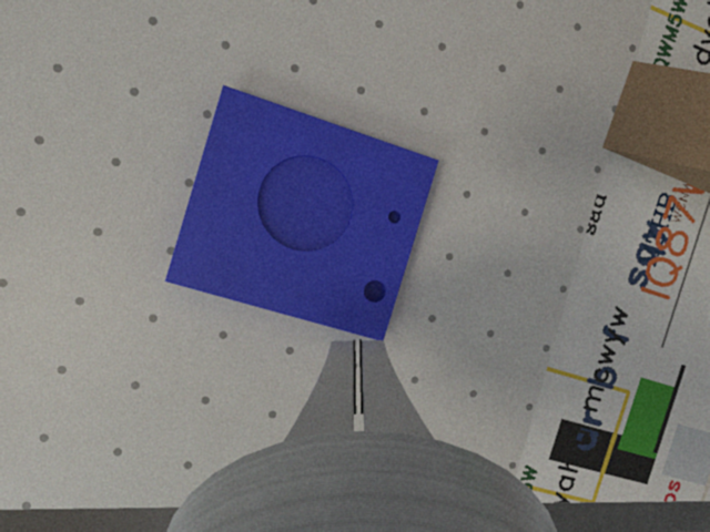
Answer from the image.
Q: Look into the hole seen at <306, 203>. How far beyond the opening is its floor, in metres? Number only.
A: 0.003
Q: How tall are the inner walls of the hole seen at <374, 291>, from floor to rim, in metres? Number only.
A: 0.008
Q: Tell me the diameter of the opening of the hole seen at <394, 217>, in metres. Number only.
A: 0.005
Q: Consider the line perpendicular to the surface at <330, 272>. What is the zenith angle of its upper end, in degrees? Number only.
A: 0
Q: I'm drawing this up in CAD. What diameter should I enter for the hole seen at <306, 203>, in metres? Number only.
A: 0.040
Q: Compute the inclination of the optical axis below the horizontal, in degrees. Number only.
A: 81
